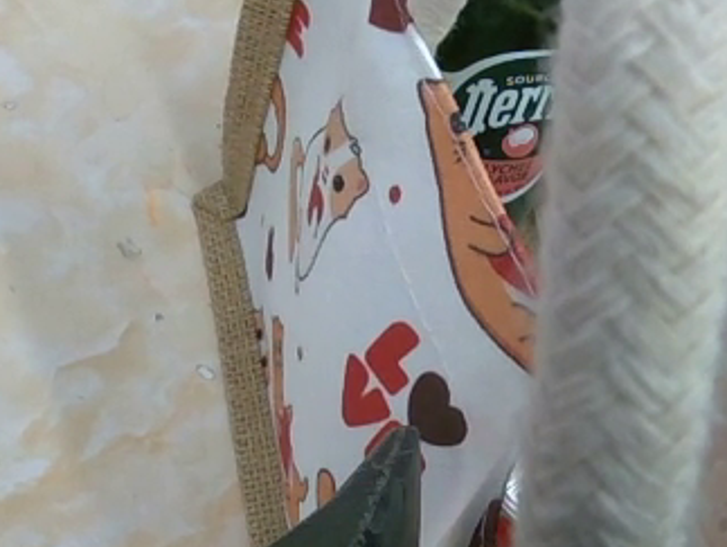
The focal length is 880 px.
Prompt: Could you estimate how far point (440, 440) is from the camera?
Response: 0.155 meters

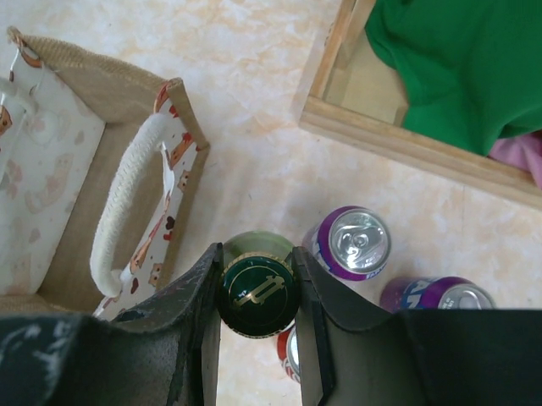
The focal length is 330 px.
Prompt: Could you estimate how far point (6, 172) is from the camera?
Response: 0.254 meters

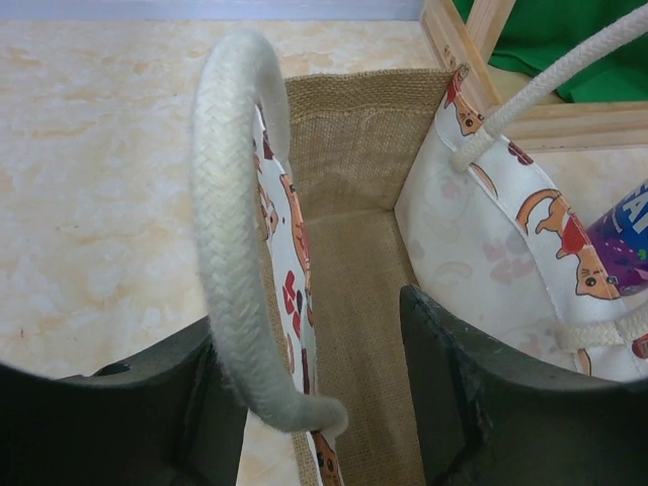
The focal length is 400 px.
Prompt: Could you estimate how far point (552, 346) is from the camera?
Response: 0.197 meters

